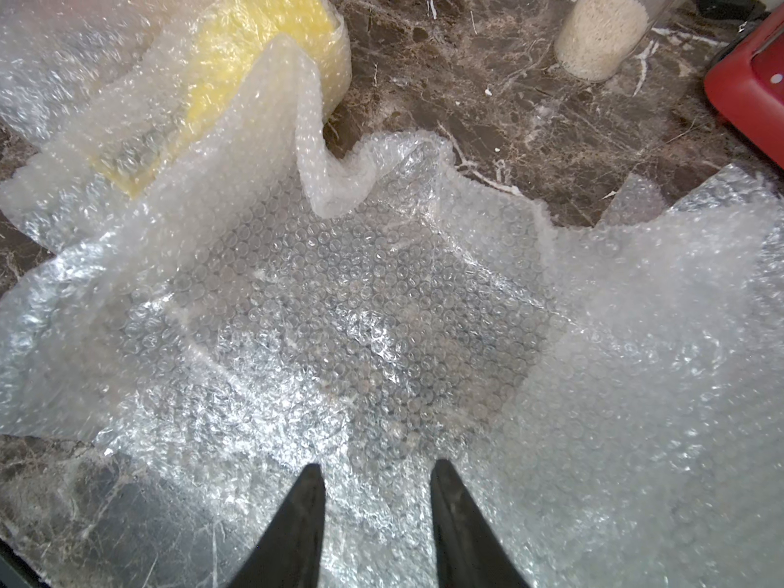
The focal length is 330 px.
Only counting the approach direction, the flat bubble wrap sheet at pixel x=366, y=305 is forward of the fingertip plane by 0.155 meters.
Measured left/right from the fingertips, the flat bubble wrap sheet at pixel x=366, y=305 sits 0.009 meters left.
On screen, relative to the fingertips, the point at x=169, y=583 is lower.
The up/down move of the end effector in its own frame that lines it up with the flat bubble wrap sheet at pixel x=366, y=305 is 0.031 meters down.
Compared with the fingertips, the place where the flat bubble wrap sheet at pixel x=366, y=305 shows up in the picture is higher.
